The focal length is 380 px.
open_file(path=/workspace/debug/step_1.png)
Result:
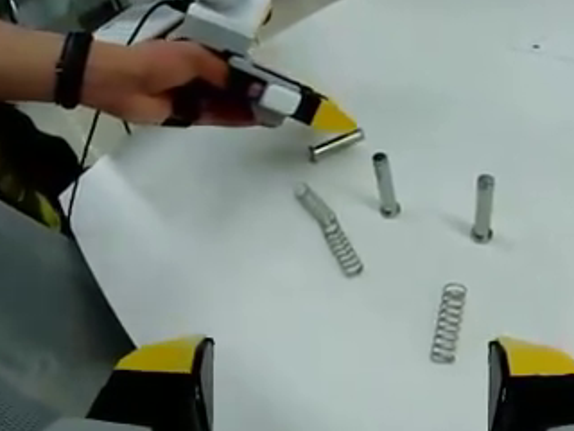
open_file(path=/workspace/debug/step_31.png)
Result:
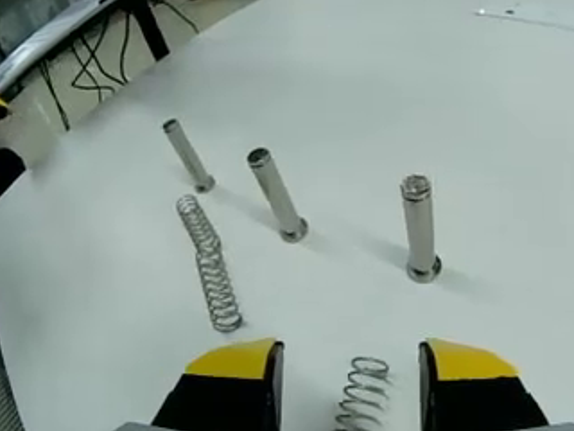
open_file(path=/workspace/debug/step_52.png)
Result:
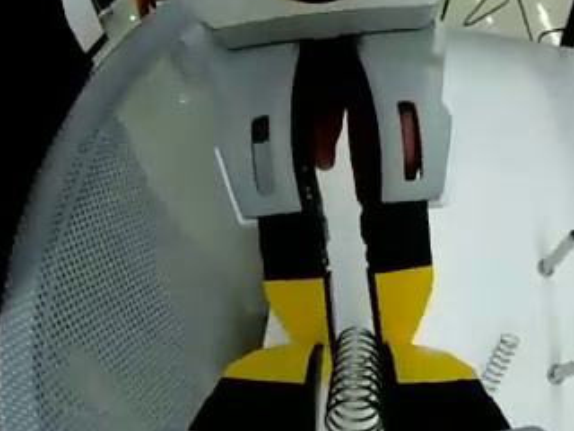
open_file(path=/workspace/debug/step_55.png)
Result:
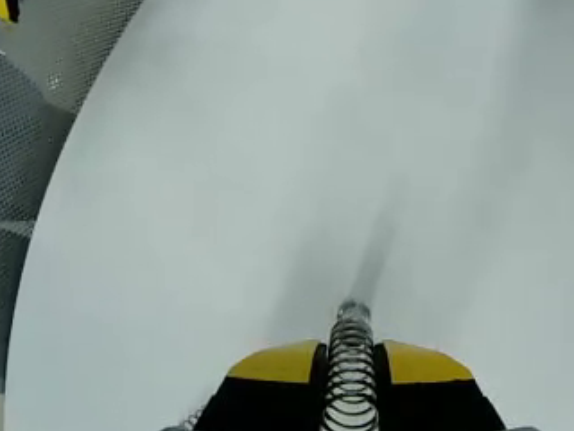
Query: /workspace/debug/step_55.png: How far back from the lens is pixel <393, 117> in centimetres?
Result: 20.2 cm
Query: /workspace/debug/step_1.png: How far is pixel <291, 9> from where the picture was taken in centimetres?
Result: 346.8 cm
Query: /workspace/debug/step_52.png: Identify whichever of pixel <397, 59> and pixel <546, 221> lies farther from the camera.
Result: pixel <546, 221>
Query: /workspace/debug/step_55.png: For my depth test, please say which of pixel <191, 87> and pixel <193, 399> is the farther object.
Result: pixel <191, 87>
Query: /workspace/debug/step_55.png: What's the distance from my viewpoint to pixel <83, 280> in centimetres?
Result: 22.0 cm
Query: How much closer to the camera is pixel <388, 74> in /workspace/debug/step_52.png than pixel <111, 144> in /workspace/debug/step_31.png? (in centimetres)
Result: 28.4 cm
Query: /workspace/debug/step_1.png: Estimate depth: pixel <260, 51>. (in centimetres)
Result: 66.1 cm
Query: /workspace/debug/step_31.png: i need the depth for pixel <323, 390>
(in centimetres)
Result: 15.3 cm
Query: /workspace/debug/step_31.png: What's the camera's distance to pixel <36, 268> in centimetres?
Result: 28.9 cm
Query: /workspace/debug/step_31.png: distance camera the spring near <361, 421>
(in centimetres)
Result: 13.8 cm
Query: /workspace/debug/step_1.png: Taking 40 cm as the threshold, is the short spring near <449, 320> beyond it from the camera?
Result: no
